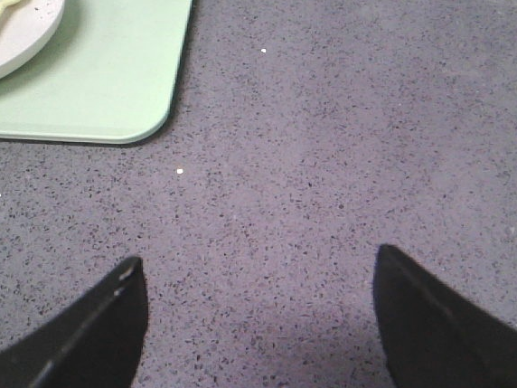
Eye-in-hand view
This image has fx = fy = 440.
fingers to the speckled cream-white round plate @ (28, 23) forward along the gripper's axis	0.325 m
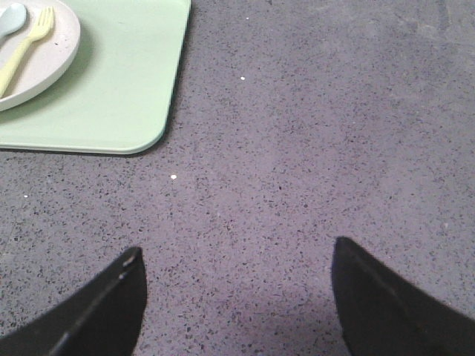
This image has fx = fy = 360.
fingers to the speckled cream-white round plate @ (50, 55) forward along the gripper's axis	0.328 m
